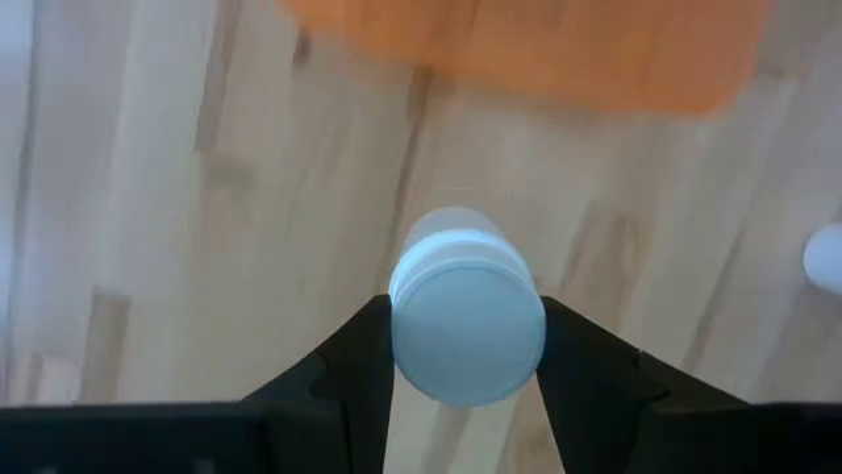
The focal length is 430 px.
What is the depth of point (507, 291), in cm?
9.4
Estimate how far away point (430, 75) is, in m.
0.226
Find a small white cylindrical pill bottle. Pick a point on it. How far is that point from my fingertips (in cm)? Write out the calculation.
Where the fingertips would meet: at (464, 315), depth ~ 11.0 cm
Small white cylindrical pill bottle: at (466, 320), depth ~ 9.5 cm
Ahead = object depth - fingertip depth = 9.5 - 11.0 = -1.5 cm
Right of the fingertips ~ -0.1 cm
Down from the fingertips ~ -0.1 cm
Distance = sqrt(ahead**2 + right**2 + down**2) = sqrt((-1.5)**2 + (-0.1)**2 + (-0.1)**2) = 1.5 cm
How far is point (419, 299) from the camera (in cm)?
9.5
